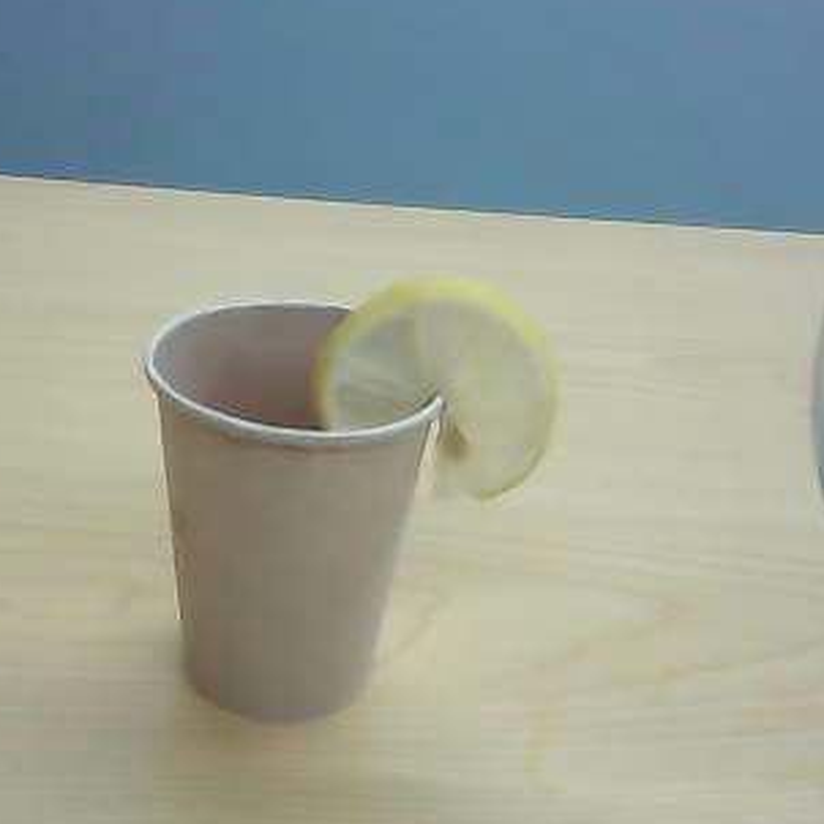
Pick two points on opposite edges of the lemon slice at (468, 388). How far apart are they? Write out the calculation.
True size ≈ 5.6 cm
Opposite edges: (341, 322), (549, 431)
Size in pixels = √((549 - 341)² + (431 - 322)²) = 235 px
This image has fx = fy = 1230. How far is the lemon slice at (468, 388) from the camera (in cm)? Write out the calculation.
Depth = focal length · true size / size in pixels = 1230 · 5.6 / 235 = 29.3 cm
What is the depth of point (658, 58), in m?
0.662
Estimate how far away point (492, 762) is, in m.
0.321
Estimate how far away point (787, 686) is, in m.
0.358
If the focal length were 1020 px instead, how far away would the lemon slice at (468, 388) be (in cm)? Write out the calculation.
Depth = focal length · true size / size in pixels = 1020 · 5.6 / 235 = 24.3 cm
